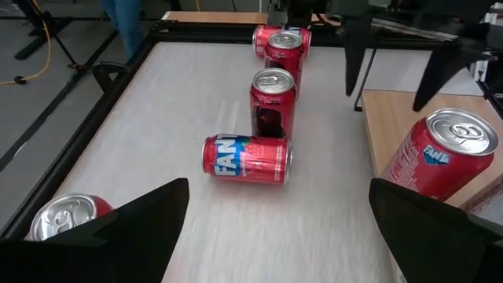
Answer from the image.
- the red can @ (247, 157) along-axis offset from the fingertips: 0.214 m
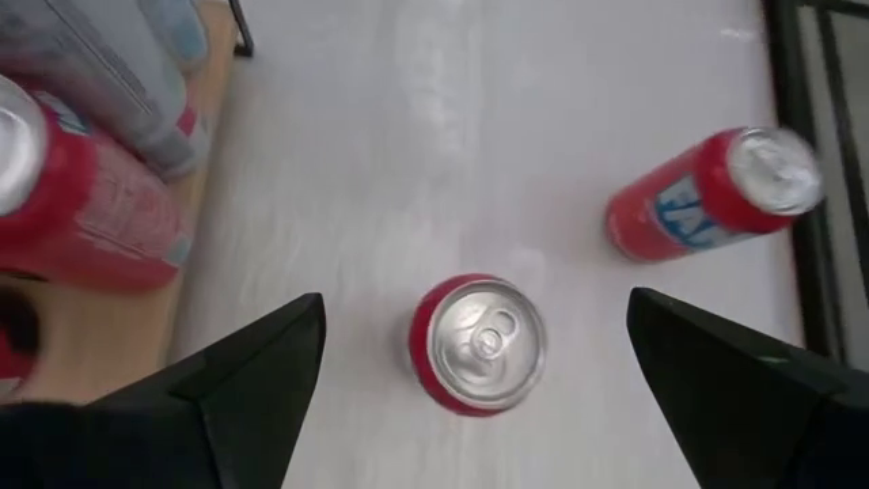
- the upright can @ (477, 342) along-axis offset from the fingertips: 0.071 m
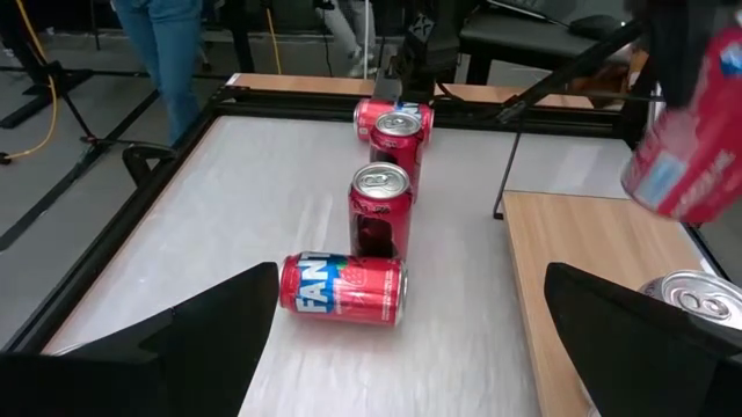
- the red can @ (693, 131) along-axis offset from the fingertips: 0.127 m
